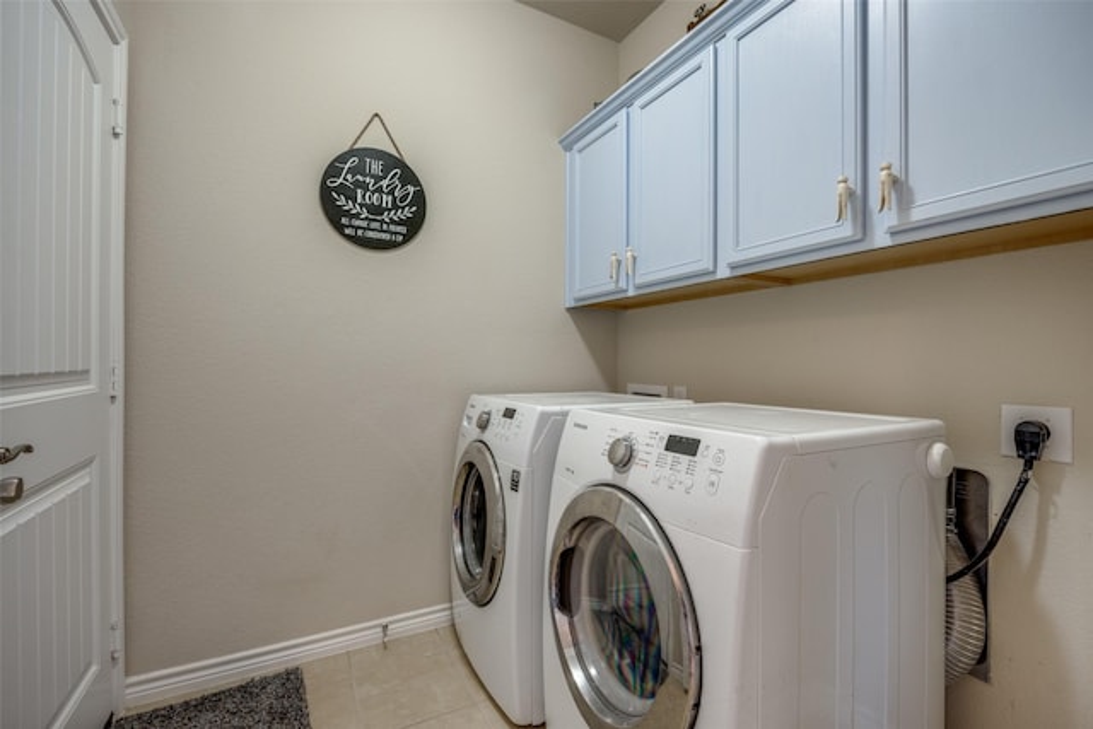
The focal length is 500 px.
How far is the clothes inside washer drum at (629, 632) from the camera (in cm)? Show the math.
Opposite edges: (619, 546), (650, 700)
Actual span ~ 36.1 cm
Span in pixels = sqrt((650 - 619)**2 + (700 - 546)**2) = 157 px
Distance = focal length * actual span / span in pixels = 500 * 36.1 / 157 = 115.0 cm
